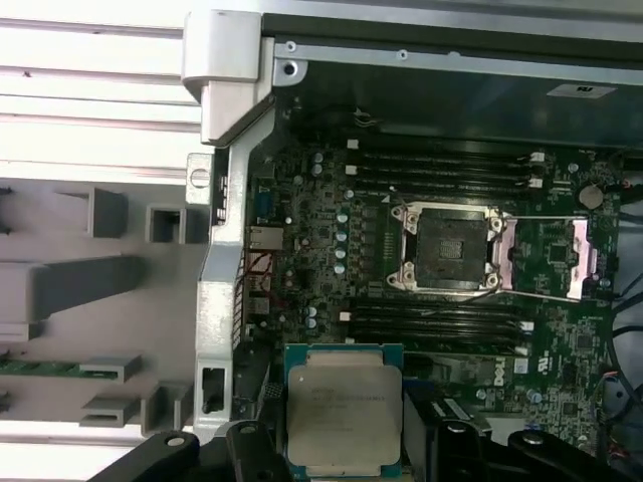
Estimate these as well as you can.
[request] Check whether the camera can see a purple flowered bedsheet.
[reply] no
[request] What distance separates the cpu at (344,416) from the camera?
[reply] 14.9 cm
